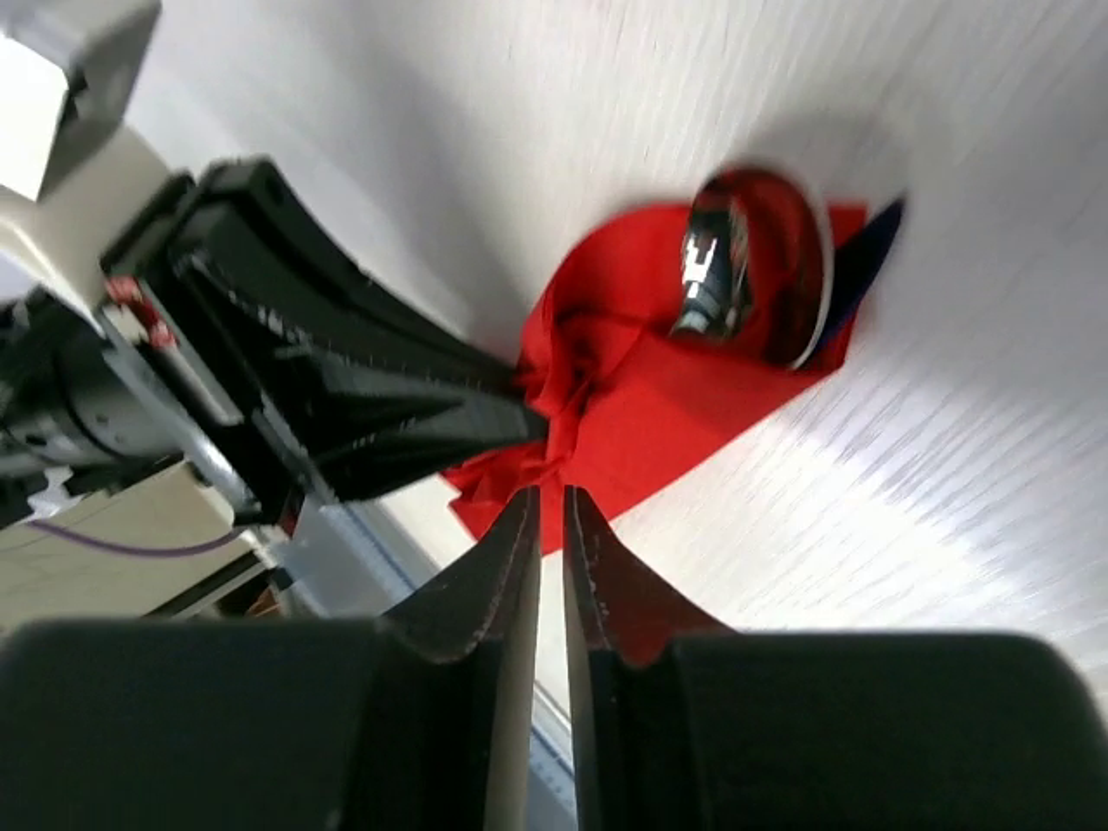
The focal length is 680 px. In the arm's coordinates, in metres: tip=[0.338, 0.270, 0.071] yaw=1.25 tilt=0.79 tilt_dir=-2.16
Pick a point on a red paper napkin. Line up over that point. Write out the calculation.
Red paper napkin: pixel (641, 402)
Going straight down, the gripper lands at: (703, 380)
Error right in the image ≈ -0.020 m
Error up in the image ≈ -0.019 m
Image right, in the arm's axes = (cos(yaw), sin(yaw)) = (cos(1.25), sin(1.25)) = (0.315, 0.949)
Image up, in the arm's axes = (-sin(yaw), cos(yaw)) = (-0.949, 0.315)
Move = error right × image right + error up × image up = -0.020 × (0.315, 0.949) + (-0.019) × (-0.949, 0.315) = (0.012, -0.025) m
Goal = tip + move = (0.338, 0.270) + (0.012, -0.025) = (0.350, 0.245) m
Length of the move = √(0.012² + (-0.025)²) = 0.028 m
Lined up before the move (within 0.02 m)? 0.028 ≥ 0.02, so no
